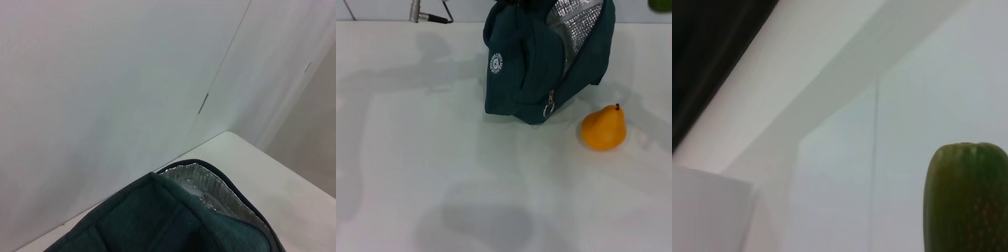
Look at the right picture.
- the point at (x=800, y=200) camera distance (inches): 42.8
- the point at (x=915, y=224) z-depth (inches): 26.6
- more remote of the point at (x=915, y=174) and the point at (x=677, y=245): point at (x=677, y=245)
